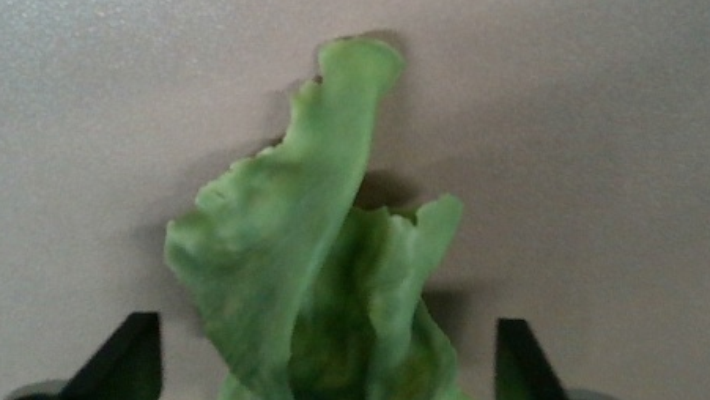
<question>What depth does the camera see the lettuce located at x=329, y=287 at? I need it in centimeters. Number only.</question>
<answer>13.2</answer>
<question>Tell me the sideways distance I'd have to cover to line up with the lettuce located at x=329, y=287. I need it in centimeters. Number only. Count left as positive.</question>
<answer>-0.2</answer>
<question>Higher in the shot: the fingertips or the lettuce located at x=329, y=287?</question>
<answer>the lettuce located at x=329, y=287</answer>
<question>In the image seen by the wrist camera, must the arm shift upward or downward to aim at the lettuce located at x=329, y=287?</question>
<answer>up</answer>
